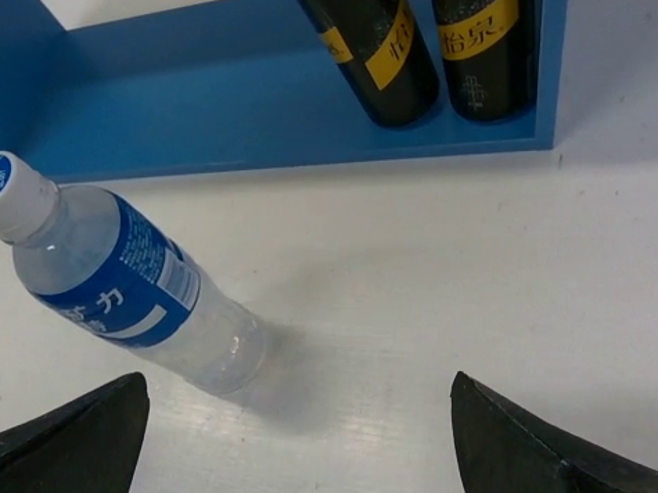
How far do I shift left or right to line up with the dark bottles?

About 0.039m right, I think.

Would the dark bottles remain out ahead of the end effector after it moves 0.3m forward? Return a boolean.

False

